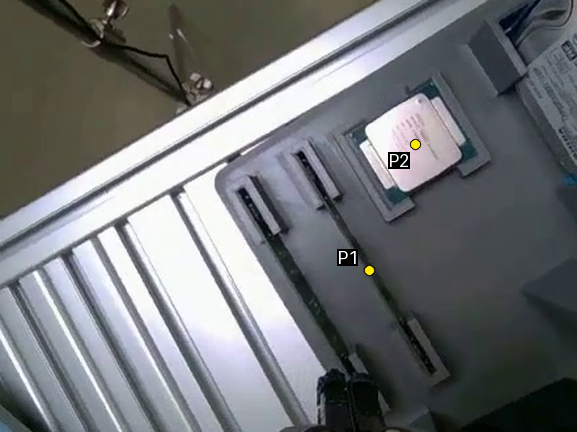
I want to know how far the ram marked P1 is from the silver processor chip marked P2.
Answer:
That's roughly 72mm.
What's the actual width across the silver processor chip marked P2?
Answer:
About 40mm, judging by the image.
